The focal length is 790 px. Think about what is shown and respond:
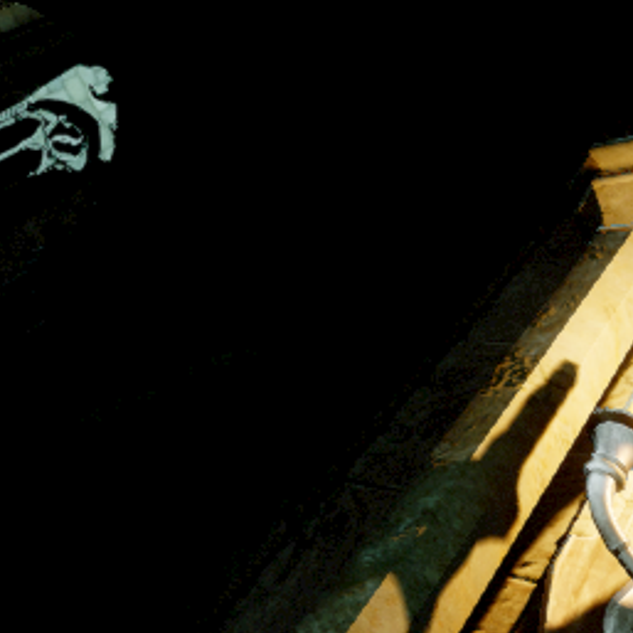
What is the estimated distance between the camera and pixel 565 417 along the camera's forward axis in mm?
1807

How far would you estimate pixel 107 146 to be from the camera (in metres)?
22.0

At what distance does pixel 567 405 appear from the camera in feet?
5.96

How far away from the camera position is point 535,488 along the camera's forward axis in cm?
171

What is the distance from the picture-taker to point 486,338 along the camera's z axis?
2436mm

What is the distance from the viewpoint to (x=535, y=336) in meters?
1.95

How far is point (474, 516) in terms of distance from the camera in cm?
158
